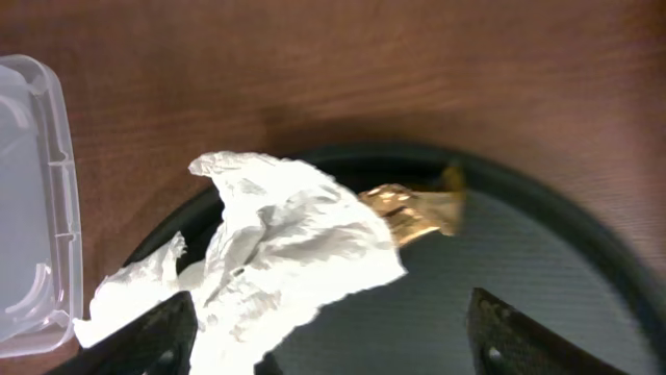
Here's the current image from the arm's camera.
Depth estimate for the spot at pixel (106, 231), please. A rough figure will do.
22 cm

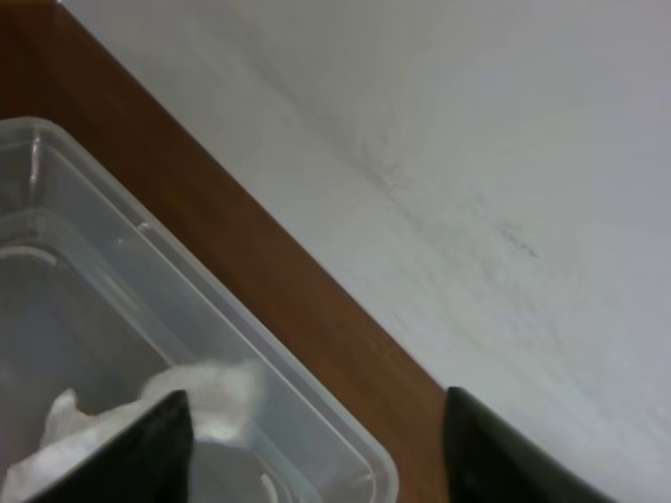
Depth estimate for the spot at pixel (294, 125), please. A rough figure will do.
43 cm

